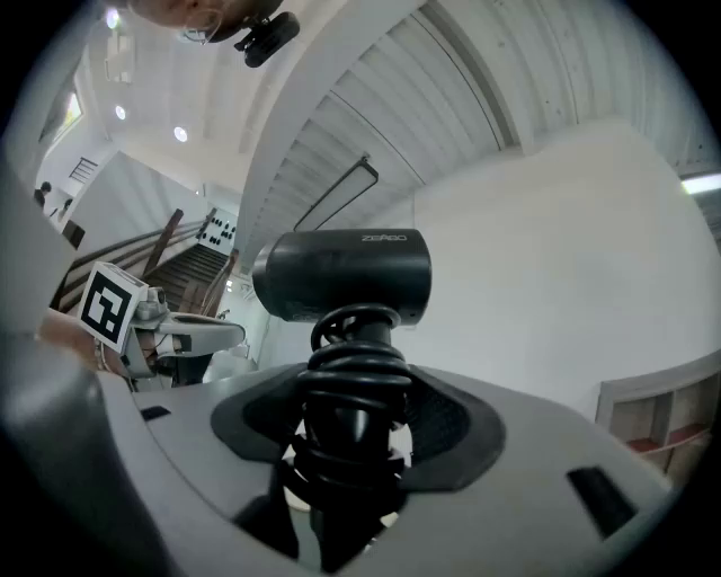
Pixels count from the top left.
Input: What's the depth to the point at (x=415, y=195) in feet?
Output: Approximately 4.8 feet
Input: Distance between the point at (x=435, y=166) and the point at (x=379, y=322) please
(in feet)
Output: Approximately 5.4 feet
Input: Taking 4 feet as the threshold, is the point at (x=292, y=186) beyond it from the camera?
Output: Yes
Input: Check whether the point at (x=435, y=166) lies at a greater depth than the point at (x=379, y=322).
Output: Yes
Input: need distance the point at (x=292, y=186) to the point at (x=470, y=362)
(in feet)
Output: Approximately 7.2 feet
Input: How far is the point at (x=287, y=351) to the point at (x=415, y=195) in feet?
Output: Approximately 9.4 feet
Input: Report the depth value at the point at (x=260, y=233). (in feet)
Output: Approximately 8.8 feet
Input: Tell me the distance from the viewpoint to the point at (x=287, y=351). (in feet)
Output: Approximately 8.7 feet
